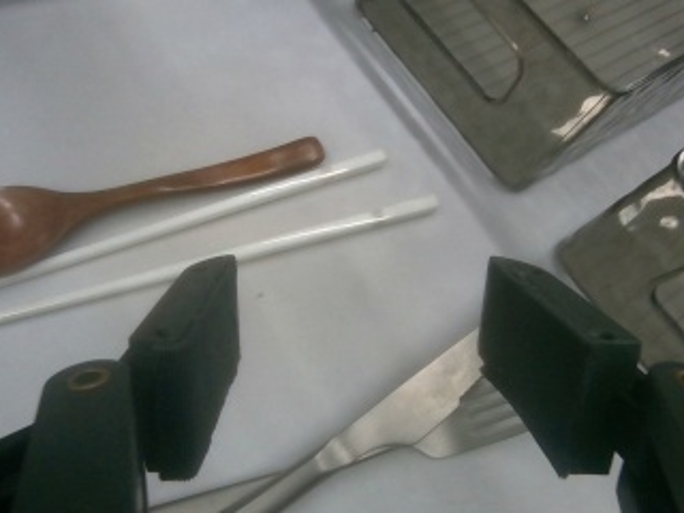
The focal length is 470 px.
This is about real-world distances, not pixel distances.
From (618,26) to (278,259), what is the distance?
0.27 meters

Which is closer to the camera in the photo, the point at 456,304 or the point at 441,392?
the point at 441,392

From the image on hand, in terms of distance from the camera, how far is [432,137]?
0.813ft

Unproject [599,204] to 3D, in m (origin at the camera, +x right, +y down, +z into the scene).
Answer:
(0.134, -0.027, 0.248)

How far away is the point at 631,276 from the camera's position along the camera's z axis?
0.648 feet

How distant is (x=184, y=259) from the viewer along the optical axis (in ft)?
0.66

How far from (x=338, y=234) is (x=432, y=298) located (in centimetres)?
5.2

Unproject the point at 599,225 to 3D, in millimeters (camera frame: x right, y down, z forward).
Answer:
(109, -13, 201)

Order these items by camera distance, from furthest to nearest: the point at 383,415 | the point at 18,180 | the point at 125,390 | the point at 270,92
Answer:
the point at 270,92, the point at 18,180, the point at 383,415, the point at 125,390

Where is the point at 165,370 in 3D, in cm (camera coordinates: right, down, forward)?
(-2.6, 1.7, 6.6)

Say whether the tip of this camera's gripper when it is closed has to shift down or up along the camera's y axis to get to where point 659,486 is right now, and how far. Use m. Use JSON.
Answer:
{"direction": "down", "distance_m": 0.021}

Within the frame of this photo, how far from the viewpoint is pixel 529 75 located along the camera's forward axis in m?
0.20

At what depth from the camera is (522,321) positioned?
91mm

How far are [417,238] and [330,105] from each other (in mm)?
85

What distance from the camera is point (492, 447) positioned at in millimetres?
193

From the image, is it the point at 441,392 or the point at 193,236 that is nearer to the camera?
the point at 441,392

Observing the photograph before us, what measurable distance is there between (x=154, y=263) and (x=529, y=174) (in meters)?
0.18

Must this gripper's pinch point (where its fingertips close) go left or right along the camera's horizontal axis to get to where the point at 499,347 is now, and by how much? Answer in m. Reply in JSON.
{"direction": "right", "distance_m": 0.030}

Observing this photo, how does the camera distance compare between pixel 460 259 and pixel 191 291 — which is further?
pixel 460 259

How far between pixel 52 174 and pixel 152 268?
0.221 feet

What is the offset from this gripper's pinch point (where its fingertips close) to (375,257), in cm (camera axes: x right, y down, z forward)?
(1.2, -0.8, 10.4)

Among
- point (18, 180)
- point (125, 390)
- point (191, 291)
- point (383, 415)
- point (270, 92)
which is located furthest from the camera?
point (270, 92)

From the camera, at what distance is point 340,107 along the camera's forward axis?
0.25m

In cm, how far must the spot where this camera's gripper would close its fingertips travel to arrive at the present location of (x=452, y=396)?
9.4

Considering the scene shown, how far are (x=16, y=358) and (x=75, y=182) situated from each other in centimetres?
8.1

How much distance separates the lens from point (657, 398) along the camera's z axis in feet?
0.22

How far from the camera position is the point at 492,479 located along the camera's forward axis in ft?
0.62
